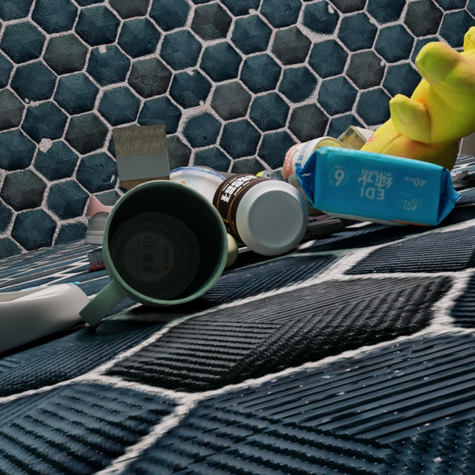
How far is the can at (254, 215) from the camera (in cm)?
64.7
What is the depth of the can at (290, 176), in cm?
71.4
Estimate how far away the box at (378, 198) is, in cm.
81.7
